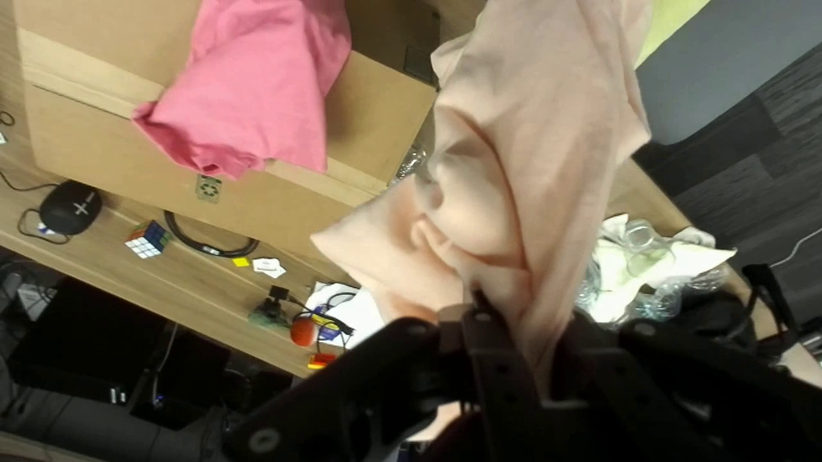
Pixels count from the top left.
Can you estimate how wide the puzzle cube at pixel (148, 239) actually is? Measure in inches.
3.4 inches
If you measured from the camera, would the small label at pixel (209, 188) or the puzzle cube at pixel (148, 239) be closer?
the small label
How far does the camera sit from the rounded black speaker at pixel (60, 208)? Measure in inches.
38.3 inches
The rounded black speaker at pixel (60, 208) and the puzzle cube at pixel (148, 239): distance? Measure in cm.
17.4 centimeters
